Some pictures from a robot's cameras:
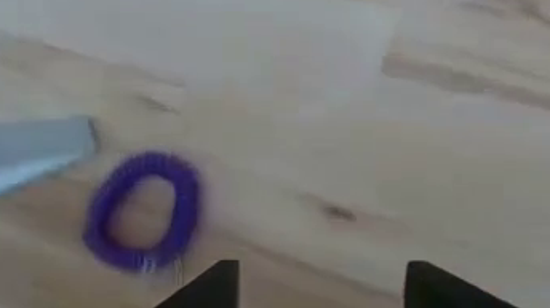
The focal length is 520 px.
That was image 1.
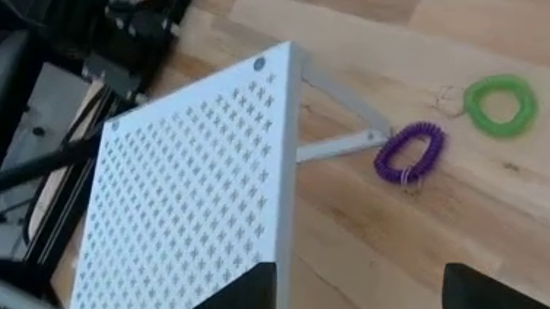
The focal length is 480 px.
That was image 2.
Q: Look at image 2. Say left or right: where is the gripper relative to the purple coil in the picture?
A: Left
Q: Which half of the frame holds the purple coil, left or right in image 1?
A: Left
